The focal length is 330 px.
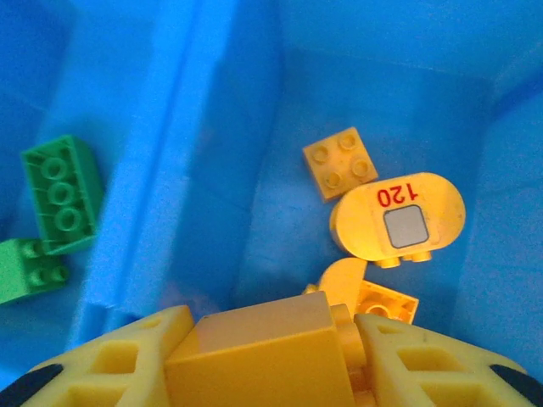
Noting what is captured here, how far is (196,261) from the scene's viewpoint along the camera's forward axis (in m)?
0.12

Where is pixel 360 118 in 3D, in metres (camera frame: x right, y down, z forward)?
(0.053, -0.052, 0.202)

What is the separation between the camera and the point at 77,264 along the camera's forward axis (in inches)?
8.11

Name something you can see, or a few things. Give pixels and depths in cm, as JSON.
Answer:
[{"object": "orange-yellow brick", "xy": [254, 339], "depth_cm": 6.9}]

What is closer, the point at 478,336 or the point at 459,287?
the point at 478,336

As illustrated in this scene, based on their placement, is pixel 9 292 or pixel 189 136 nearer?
pixel 189 136

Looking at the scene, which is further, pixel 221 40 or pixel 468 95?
pixel 468 95

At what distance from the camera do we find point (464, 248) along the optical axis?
18.7 cm

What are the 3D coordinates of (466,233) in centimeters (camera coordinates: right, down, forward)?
(11.0, 1.7, 18.7)

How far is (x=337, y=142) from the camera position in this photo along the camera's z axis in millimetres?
182

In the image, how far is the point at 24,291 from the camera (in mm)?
175

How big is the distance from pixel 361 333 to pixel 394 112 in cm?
15.7

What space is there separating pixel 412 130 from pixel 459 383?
0.17 m

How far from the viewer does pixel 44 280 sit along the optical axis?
186mm

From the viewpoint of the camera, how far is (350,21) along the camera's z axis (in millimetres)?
175

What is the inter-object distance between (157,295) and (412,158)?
0.16 metres

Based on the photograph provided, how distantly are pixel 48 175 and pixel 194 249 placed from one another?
0.14 m

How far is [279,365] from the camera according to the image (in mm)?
67
